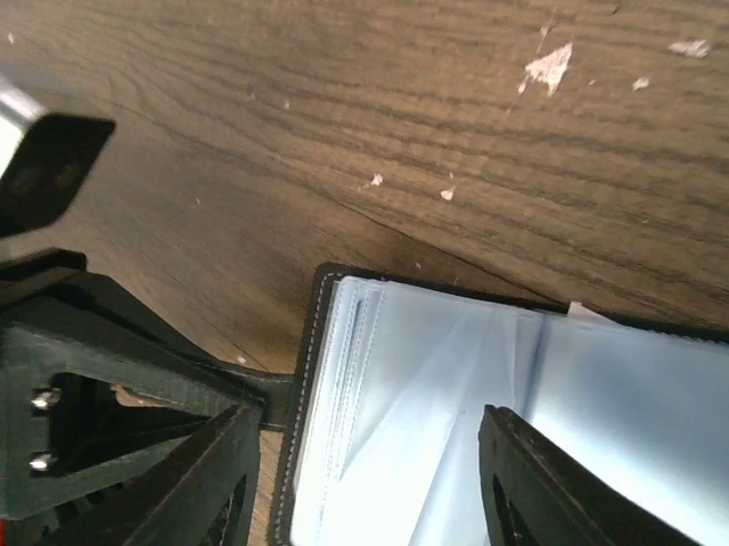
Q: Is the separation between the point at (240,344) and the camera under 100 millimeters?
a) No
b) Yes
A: a) No
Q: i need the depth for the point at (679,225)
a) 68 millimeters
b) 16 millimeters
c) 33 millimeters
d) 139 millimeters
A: d) 139 millimeters
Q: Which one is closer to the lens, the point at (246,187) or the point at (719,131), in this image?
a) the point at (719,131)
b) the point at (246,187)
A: a) the point at (719,131)
